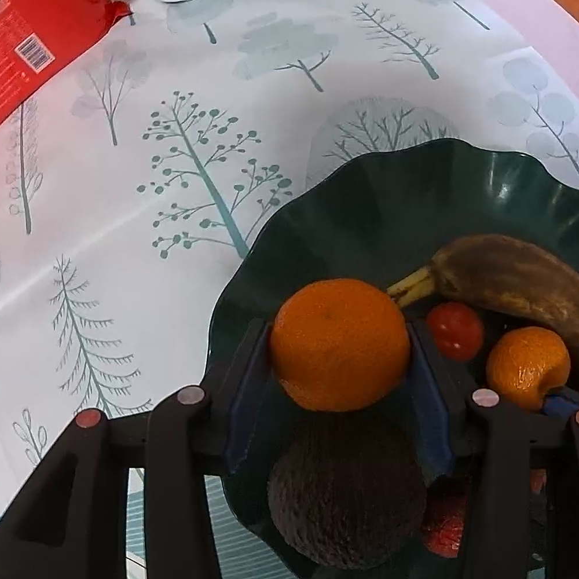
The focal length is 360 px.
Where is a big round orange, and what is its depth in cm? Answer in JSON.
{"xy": [340, 344], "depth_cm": 9.9}
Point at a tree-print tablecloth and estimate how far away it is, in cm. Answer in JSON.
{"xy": [116, 206], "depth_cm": 18.6}
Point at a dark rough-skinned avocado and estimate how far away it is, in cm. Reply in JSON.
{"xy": [344, 490], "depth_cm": 9.6}
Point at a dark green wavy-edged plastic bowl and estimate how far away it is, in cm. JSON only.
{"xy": [451, 172], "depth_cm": 16.9}
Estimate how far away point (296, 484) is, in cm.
10.0
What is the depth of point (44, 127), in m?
0.207
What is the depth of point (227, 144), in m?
0.198
